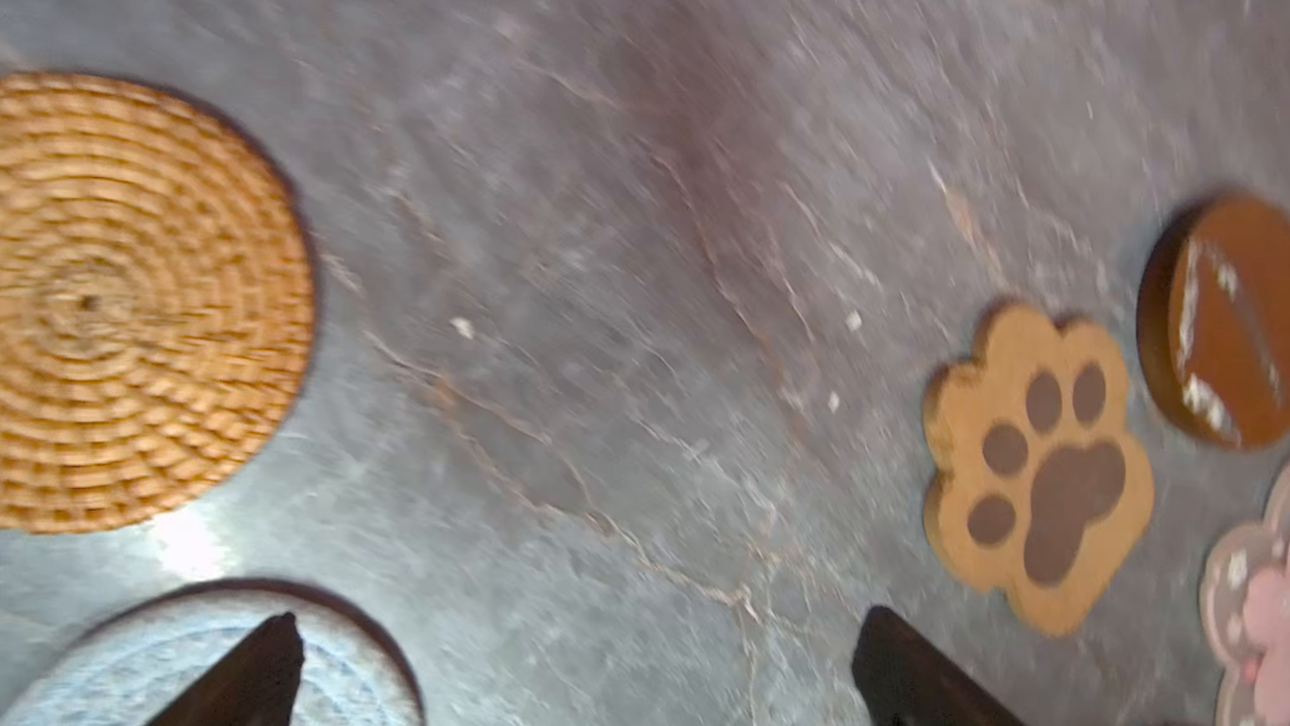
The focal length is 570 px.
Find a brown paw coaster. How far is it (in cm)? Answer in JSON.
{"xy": [1038, 510], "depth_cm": 22.9}
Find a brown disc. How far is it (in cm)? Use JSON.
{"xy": [53, 274], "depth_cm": 14.0}
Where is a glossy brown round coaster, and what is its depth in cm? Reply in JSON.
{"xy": [1232, 309], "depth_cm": 25.3}
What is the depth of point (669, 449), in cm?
19.0
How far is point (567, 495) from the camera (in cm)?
18.0
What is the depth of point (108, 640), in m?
0.14
